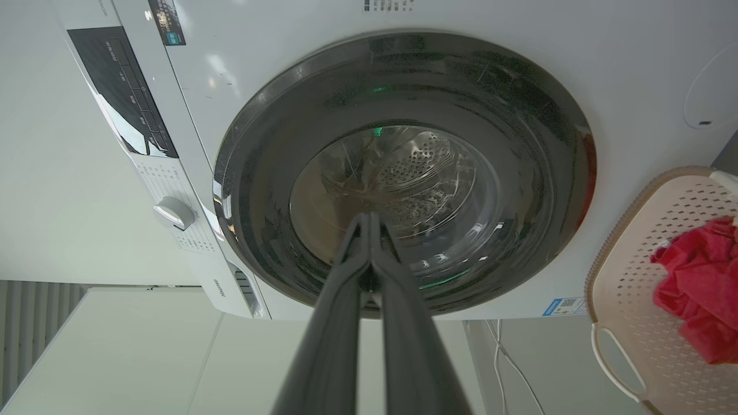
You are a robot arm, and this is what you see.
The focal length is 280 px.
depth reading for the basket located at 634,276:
459 mm.
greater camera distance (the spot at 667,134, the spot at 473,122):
The spot at 667,134.
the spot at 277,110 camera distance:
291 mm.
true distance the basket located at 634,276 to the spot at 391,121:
497 mm.
